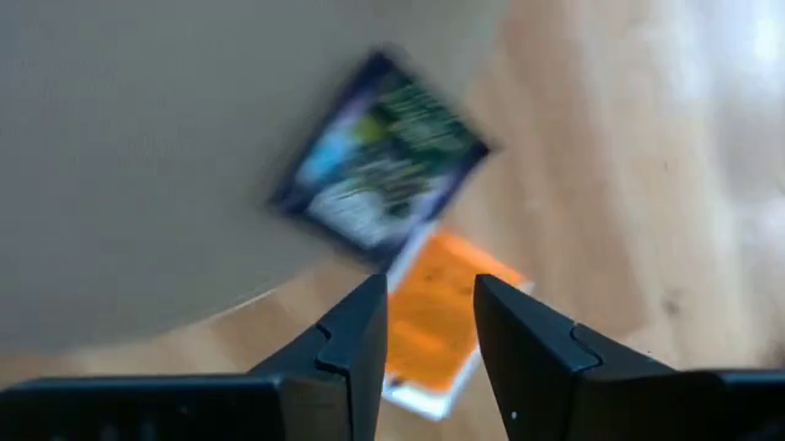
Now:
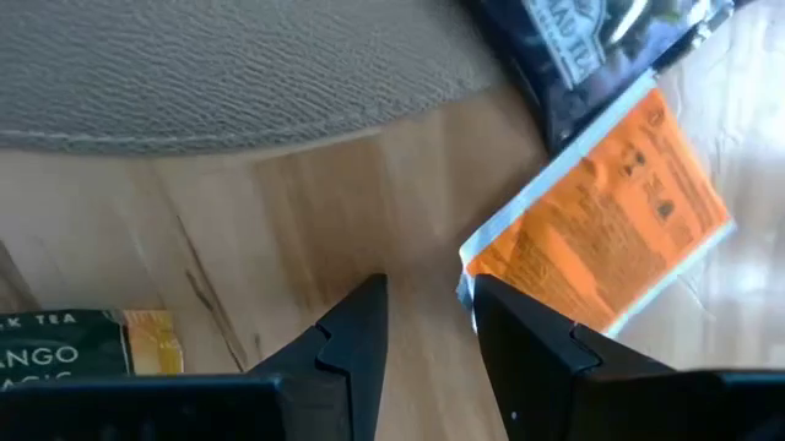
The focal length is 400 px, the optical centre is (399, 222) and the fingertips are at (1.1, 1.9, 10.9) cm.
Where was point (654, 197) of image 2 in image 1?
[458, 287]
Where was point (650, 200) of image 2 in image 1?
[455, 288]
